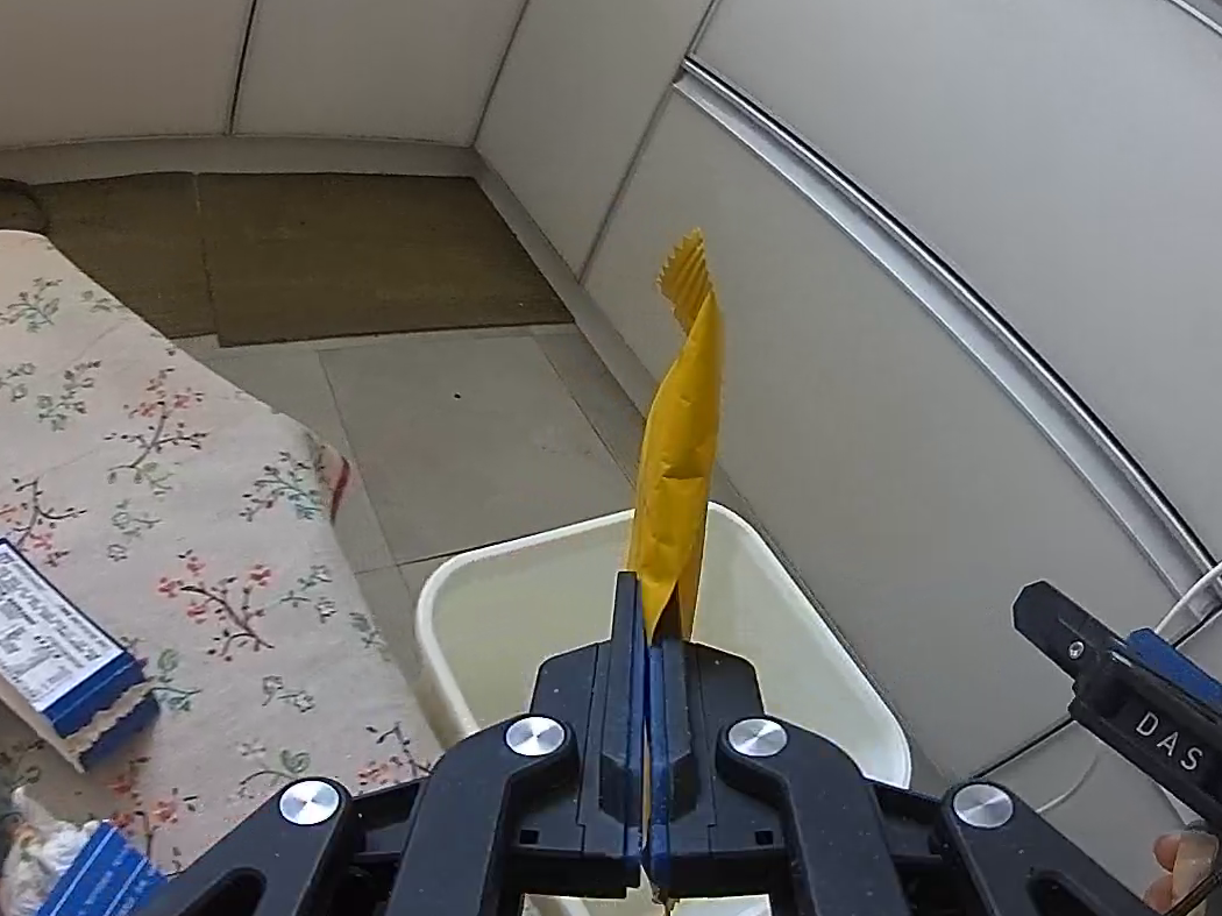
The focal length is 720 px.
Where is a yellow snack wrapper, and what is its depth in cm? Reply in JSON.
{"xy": [676, 452], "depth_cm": 11.6}
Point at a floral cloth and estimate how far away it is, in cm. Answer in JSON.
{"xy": [70, 402], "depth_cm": 28.8}
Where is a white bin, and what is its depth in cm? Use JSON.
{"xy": [466, 588], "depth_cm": 34.3}
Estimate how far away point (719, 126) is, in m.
0.69
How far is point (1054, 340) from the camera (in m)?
0.47
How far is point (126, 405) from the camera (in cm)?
30.7
